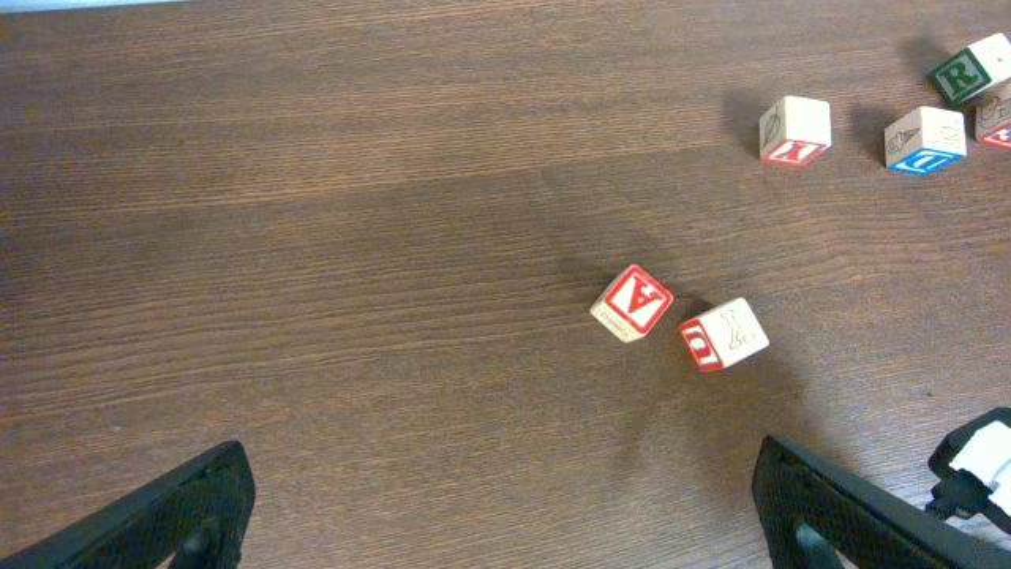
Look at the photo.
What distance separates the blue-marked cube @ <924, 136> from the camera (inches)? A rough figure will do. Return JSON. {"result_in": 13}
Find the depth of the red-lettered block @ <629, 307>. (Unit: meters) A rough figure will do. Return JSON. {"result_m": 0.28}
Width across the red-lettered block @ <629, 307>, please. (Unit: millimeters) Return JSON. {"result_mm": 32}
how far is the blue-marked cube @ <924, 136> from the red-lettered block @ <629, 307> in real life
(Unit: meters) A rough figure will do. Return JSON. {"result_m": 0.23}
